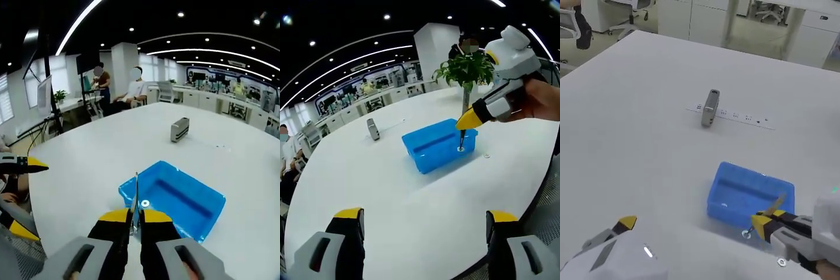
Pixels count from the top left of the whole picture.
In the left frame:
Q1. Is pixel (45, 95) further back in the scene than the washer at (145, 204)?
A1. Yes

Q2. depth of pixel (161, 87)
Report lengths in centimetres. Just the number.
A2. 272.3

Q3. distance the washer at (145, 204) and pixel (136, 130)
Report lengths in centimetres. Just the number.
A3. 38.8

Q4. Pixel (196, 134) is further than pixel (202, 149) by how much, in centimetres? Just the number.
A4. 10.9

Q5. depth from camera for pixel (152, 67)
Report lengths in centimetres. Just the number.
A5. 503.4

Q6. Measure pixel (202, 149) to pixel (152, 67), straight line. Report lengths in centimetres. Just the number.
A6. 578.3

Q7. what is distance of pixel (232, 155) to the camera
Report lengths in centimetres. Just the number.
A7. 35.7

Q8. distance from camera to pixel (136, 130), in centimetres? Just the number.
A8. 57.1

